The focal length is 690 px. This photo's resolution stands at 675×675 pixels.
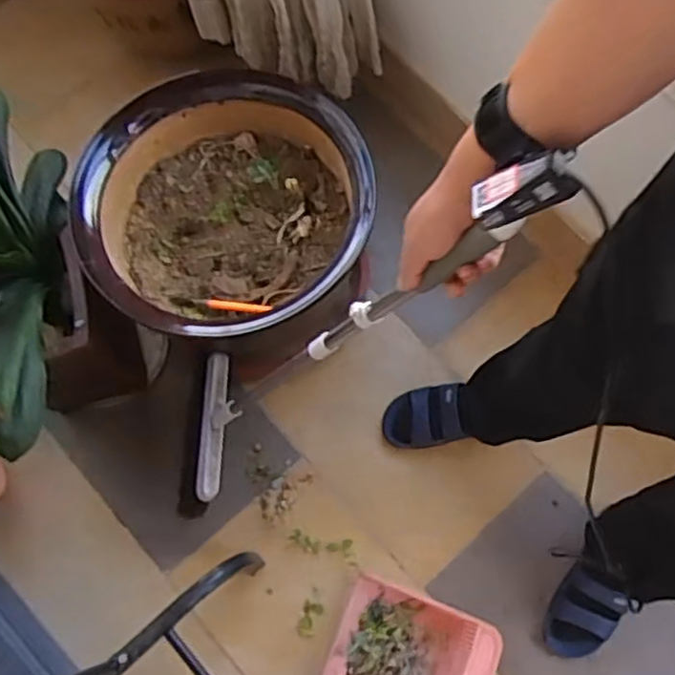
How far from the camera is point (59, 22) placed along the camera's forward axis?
1.47m

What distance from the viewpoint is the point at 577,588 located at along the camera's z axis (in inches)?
41.01

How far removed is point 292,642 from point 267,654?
0.143ft

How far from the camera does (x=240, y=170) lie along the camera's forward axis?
3.841ft

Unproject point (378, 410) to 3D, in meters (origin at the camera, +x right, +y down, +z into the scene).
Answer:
(0.076, 0.130, 1.210)

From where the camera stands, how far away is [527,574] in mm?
1115

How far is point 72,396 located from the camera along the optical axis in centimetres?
120.0

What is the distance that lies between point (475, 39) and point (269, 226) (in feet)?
1.63

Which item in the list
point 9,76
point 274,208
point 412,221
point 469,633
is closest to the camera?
point 412,221

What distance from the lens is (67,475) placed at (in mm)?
1219

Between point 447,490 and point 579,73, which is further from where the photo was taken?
point 447,490

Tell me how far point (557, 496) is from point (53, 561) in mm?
838

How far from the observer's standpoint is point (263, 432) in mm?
1214

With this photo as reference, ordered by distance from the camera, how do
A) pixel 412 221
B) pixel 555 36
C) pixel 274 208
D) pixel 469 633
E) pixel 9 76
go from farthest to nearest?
pixel 9 76 → pixel 274 208 → pixel 469 633 → pixel 412 221 → pixel 555 36

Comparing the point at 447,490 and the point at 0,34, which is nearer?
the point at 447,490

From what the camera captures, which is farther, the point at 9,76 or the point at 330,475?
the point at 9,76

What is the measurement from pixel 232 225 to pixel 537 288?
1.766 ft

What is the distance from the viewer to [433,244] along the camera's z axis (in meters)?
0.54

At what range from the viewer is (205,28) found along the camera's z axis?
1.30 m

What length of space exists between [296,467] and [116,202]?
51.3 centimetres

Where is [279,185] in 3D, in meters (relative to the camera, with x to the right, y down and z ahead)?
(-0.091, -0.248, 1.173)

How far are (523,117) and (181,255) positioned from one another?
2.594ft

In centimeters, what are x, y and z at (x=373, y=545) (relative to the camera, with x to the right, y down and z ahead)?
(6.3, 34.9, 113.5)
